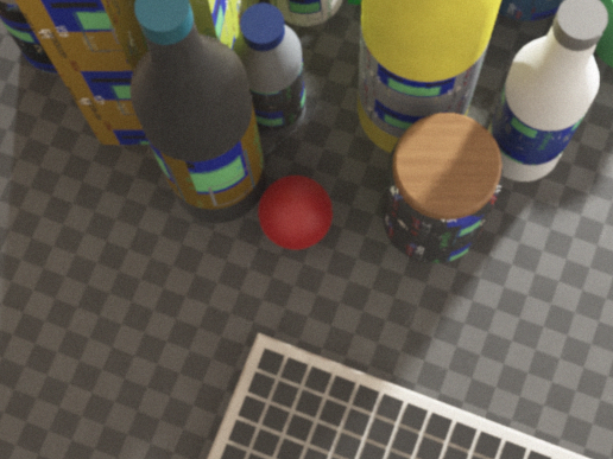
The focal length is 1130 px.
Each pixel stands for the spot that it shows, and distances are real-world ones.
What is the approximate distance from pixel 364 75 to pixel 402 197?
10.0 centimetres

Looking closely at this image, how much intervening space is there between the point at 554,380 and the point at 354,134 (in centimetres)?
24.7

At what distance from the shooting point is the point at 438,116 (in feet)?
2.541

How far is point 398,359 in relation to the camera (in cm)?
86.3

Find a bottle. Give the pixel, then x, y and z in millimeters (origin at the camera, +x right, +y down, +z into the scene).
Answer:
(196, 110), at (-67, -73, 695)

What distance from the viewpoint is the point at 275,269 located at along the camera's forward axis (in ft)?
2.901

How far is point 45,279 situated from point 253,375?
7.21 inches

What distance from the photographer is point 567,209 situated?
0.891 metres

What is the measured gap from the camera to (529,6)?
2.964 feet

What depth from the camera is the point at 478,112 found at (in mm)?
914

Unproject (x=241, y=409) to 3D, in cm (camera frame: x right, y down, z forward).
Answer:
(-4.8, 13.4, 83.9)

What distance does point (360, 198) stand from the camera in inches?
35.34

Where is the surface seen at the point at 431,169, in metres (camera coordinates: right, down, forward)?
(0.084, -0.041, 0.765)

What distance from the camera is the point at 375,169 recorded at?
2.965 ft
